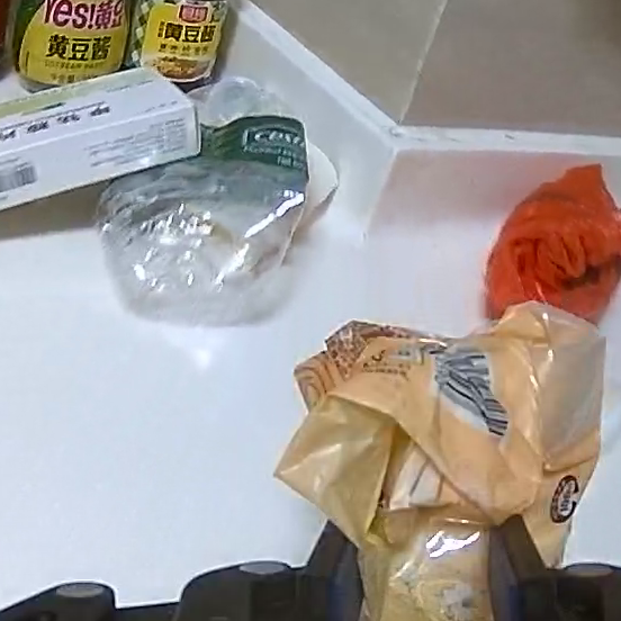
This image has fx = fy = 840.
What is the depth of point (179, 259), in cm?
32.0
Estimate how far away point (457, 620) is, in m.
0.132
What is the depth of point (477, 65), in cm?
42.8
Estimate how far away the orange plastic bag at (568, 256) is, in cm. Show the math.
Real size ≈ 6.4 cm
Endpoints: (508, 216), (615, 288)
Apparent size = sqrt((615 - 508)^2 + (288 - 216)^2) = 129 px
Distance from the camera = focal length * real size / apparent size = 840 * 6.4 / 129 = 41.7 cm
